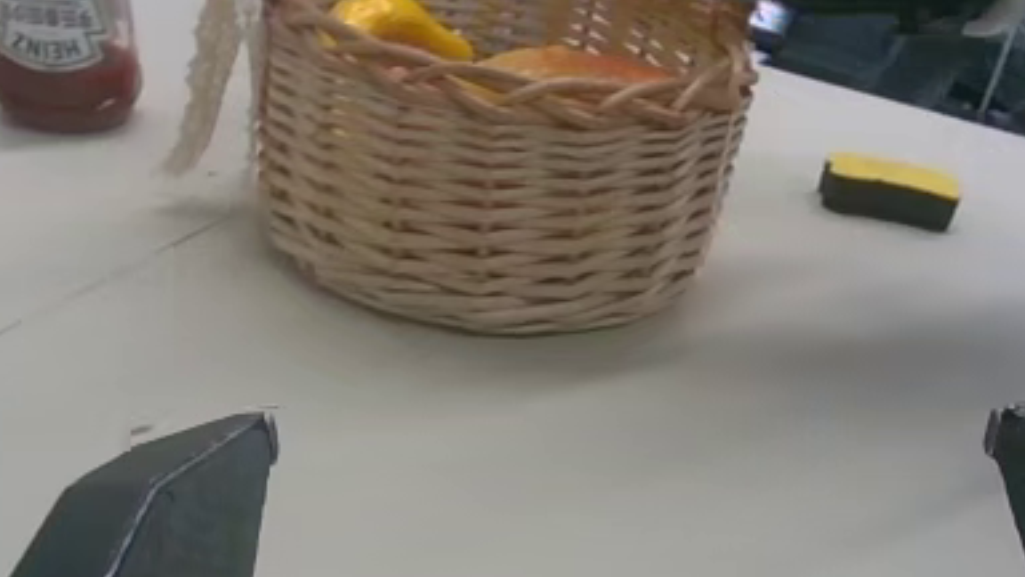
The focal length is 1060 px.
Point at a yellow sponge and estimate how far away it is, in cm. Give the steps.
Location: (890, 190)
Edges: (820, 178), (956, 204)
Size in the image = sqrt((956 - 820)**2 + (204 - 178)**2) = 138 px
Actual size ~ 7.3 cm
Distance = focal length * actual size / size in the image = 1060 * 7.3 / 138 = 56.1 cm
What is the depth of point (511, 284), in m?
0.363
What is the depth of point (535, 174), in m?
0.341
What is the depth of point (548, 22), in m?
0.489
